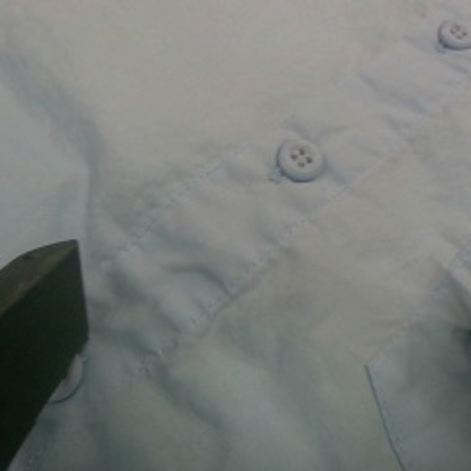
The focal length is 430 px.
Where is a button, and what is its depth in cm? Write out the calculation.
Pixel: (301, 161)
Edges: (277, 160), (322, 160)
Apparent size = 322 - 277 = 45 px
Actual size ≈ 1.5 cm
Depth = focal length * actual size / apparent size = 430 * 1.5 / 45 = 14.3 cm
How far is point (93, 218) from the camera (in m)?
0.118
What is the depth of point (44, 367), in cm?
7.6
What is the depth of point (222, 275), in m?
0.108
